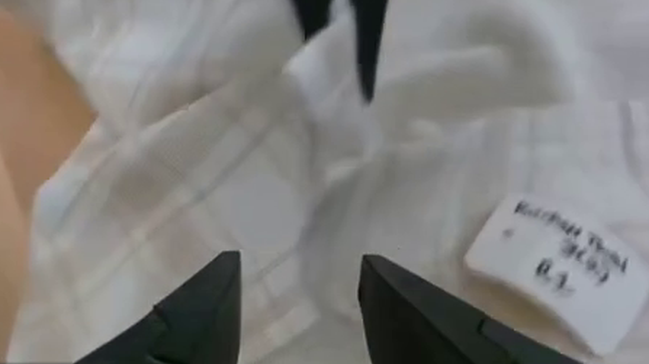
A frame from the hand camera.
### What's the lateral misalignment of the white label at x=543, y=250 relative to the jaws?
Looks like 8.1 cm right.

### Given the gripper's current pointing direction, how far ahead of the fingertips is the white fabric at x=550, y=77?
9.9 cm from the fingertips.

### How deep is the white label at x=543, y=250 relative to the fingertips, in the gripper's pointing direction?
3.9 cm.

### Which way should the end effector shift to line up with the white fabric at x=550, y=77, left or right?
Looks like right.

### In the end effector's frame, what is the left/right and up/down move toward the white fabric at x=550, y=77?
Shift 10.8 cm right and 3.1 cm up.

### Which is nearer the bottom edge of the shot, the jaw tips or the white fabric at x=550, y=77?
The jaw tips are closer to the bottom edge than the white fabric at x=550, y=77.

